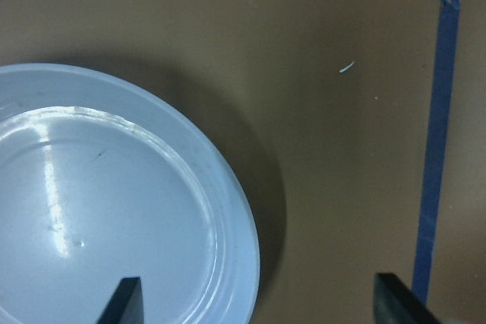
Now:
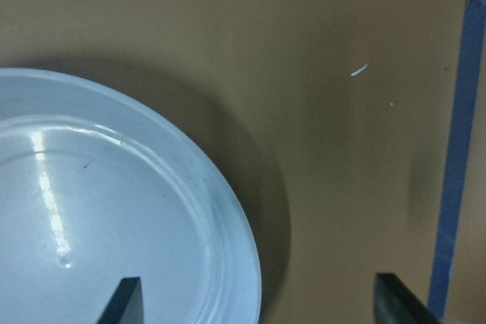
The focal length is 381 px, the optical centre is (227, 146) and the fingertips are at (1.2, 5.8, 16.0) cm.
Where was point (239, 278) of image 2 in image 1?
[239, 257]
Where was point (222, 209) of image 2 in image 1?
[225, 193]
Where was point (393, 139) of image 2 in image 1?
[378, 130]
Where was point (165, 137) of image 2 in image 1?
[174, 126]
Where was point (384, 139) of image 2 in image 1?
[370, 130]
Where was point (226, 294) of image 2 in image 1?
[227, 273]
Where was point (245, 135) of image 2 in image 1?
[246, 125]
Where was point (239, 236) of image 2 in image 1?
[240, 218]
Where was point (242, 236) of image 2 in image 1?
[243, 218]
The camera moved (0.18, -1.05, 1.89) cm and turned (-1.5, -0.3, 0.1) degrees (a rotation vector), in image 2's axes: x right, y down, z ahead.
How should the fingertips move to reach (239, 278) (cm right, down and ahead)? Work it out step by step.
Match in image 1: (239, 257)
Lens distortion: small
Corrected for the turn = (239, 257) rotated by (1.5, 0.3, -0.1) degrees = (241, 246)
Disparity in y = 246 - 278 = -32 px
Pixels from centre = 246 - 146 = 100 px
Depth = (focal length * move down - pixels from centre * move ahead) / disparity = (381 * (-1.05) - 100 * 1.89) / (-32) = (-400.05 - 189) / (-32) = -589.05 / (-32) = 18.4 cm
Right of the camera = (x - centre x) * depth / focal length = (239 - 227) * 18.4 / 381 = 0.6 cm
Down from the camera = (y - centre y) * depth / focal length = (278 - 146) * 18.4 / 381 = 6.4 cm
From the fingertips = (right, down, depth) - fingertips = (0.6, 6.4, 18.4) - (1.2, 5.8, 16.0) = (-0.6, 0.6, 2.4) cm
Between the fingers? no
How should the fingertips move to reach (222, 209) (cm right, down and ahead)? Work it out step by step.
Match in image 1: (225, 193)
Lens distortion: small
Corrected for the turn = (225, 193) rotated by (1.5, 0.3, -0.1) degrees = (227, 183)
Disparity in y = 183 - 209 = -26 px
Pixels from centre = 183 - 146 = 37 px
Depth = (focal length * move down - pixels from centre * move ahead) / disparity = (381 * (-1.05) - 37 * 1.89) / (-26) = (-400.05 - 69.93) / (-26) = -469.98 / (-26) = 18.1 cm
Right of the camera = (x - centre x) * depth / focal length = (222 - 227) * 18.1 / 381 = -0.2 cm
Down from the camera = (y - centre y) * depth / focal length = (209 - 146) * 18.1 / 381 = 3.0 cm
From the fingertips = (right, down, depth) - fingertips = (-0.2, 3.0, 18.1) - (1.2, 5.8, 16.0) = (-1.4, -2.8, 2.1) cm
Between the fingers? no
